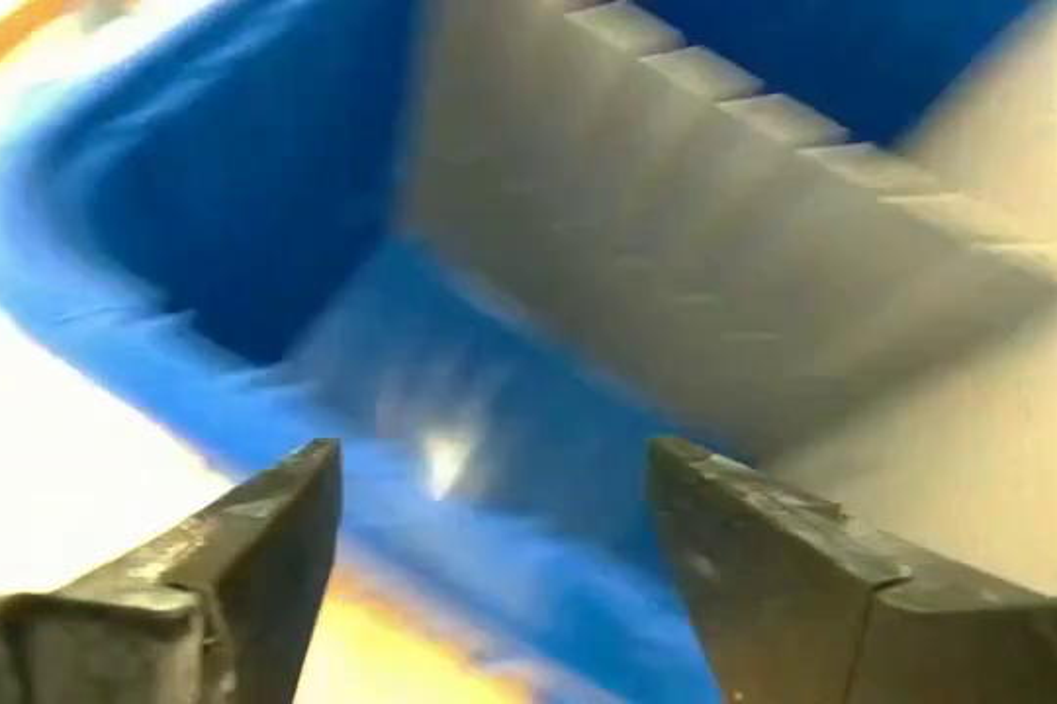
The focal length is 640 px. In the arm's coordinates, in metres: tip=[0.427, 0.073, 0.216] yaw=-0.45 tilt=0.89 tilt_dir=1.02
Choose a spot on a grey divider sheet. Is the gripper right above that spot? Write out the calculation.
Grey divider sheet: pixel (762, 270)
Spot straight below the gripper: (409, 635)
Offset right in the image: about 0.143 m
Offset up in the image: about 0.136 m
Image right, in the arm's axes = (cos(yaw), sin(yaw)) = (cos(-0.45), sin(-0.45)) = (0.900, -0.435)
Image up, in the arm's axes = (-sin(yaw), cos(yaw)) = (0.435, 0.900)
Move = offset right * image right + offset up * image up = 0.143 * (0.900, -0.435) + 0.136 * (0.435, 0.900) = (0.188, 0.060) m
Goal = tip + move = (0.427, 0.073) + (0.188, 0.060) = (0.615, 0.133) m
Distance to move = sqrt(0.188^2 + 0.060^2) = 0.197 m
Lined up (within 0.02 m)? 0.197 >= 0.02, so no
